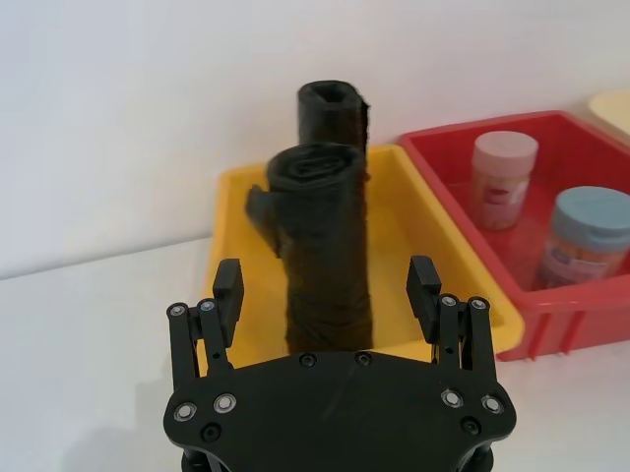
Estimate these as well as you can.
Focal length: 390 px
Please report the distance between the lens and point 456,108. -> It's roughly 0.406m from the lens.
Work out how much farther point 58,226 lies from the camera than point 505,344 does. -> Approximately 0.166m.
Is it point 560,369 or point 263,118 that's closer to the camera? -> Point 560,369.
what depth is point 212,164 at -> Somewhere near 0.372m.
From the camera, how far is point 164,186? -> 0.373m.
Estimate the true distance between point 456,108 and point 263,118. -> approx 0.205m
